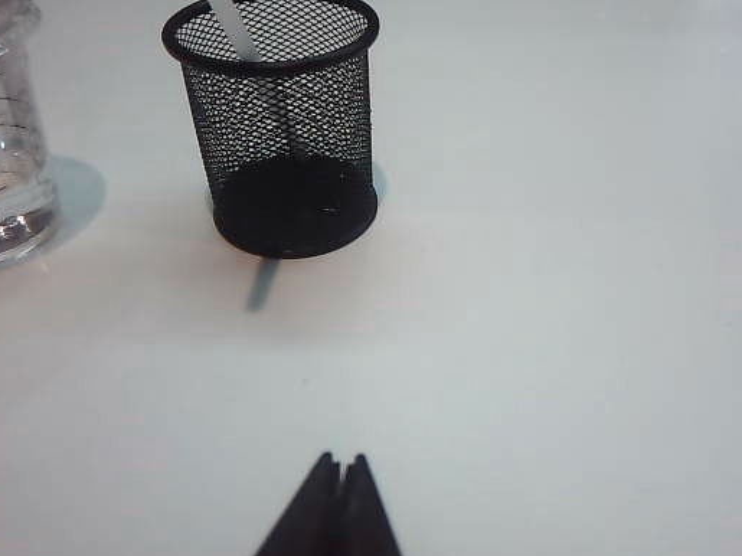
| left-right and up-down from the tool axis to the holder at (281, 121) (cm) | 4.7 to the left, then 2.4 down |
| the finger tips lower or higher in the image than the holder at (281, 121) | lower |
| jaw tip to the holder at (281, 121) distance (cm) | 20.0 |
